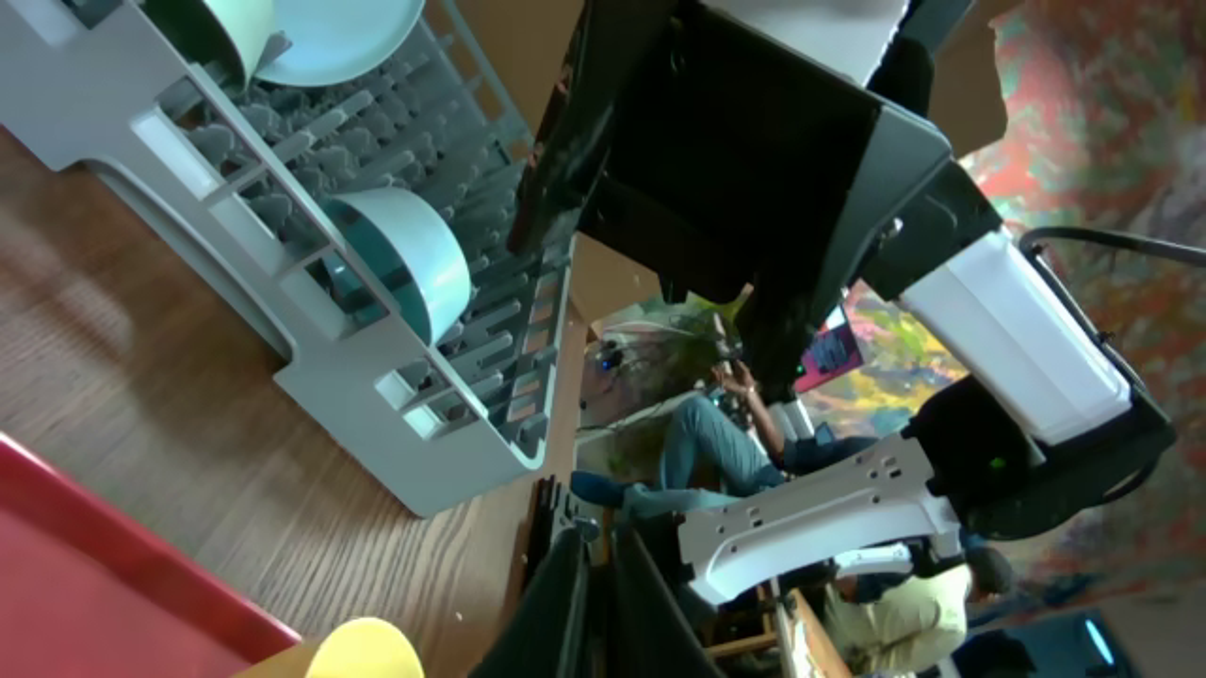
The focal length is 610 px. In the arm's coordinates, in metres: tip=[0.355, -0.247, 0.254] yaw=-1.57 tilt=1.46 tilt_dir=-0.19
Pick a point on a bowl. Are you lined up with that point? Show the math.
Bowl: at (400, 236)
Going straight down, the gripper lands: below the image
Gap right in the image ≈ 0.018 m
Gap up in the image ≈ 0.261 m
Image right, in the arm's axes = (cos(yaw), sin(yaw)) = (cos(-1.57), sin(-1.57)) = (0.001, -1.000)
Image up, in the arm's axes = (-sin(yaw), cos(yaw)) = (1.000, 0.001)
Move = gap right × image right + gap up × image up = 0.018 × (0.001, -1.000) + 0.261 × (1.000, 0.001) = (0.261, -0.018) m
New position = tip + move = (0.355, -0.247) + (0.261, -0.018) = (0.616, -0.265) m
Distance to move = √(0.261² + (-0.018)²) = 0.262 m
Lined up (within 0.02 m)? 0.262 ≥ 0.02, so no
